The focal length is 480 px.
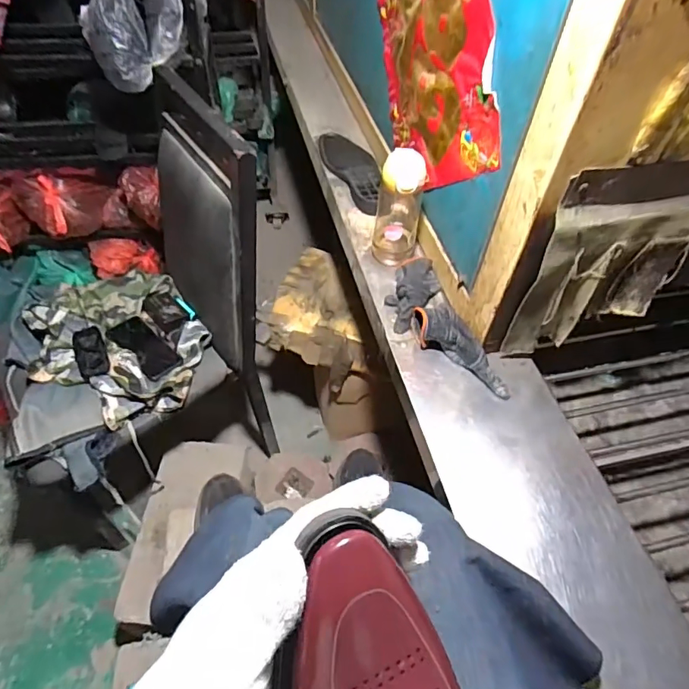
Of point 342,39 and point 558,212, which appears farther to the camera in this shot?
point 342,39

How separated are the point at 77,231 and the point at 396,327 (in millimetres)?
1109

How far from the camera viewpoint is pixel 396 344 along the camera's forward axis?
76.7 centimetres

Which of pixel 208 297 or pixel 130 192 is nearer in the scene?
pixel 208 297

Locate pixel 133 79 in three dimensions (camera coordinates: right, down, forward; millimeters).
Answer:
(-461, -579, 1057)

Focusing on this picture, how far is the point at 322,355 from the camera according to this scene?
1147 mm

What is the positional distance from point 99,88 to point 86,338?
1.061m

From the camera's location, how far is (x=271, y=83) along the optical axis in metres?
1.730

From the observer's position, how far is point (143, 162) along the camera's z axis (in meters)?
1.365

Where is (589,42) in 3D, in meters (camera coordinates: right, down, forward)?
(0.215, -0.264, 0.424)

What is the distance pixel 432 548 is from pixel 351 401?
806 millimetres

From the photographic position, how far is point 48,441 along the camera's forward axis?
86.0 centimetres

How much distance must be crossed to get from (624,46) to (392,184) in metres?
0.371

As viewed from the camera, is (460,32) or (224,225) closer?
(460,32)

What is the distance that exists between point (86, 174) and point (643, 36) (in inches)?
55.71

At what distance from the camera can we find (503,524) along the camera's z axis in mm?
598

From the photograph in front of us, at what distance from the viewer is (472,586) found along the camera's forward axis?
0.444 metres

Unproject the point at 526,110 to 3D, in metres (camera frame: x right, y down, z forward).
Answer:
(0.199, -0.256, 0.530)

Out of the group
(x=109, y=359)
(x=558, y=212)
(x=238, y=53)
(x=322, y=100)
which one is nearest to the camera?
(x=558, y=212)

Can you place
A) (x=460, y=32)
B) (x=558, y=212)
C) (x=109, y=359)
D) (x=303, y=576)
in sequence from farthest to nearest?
(x=109, y=359) → (x=460, y=32) → (x=558, y=212) → (x=303, y=576)

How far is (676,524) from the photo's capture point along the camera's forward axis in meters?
0.756

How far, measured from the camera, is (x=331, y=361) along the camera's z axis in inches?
45.16

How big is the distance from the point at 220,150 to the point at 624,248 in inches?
23.74
